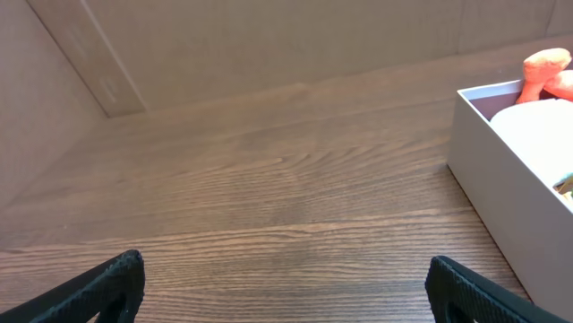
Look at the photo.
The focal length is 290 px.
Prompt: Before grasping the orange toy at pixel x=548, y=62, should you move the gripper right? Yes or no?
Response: Yes

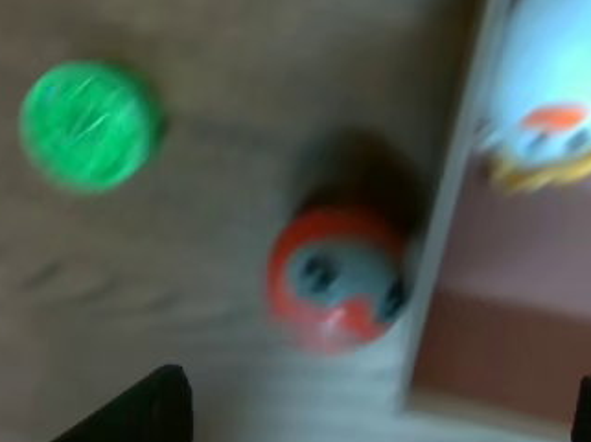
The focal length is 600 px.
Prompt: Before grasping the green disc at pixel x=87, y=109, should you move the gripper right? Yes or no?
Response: No

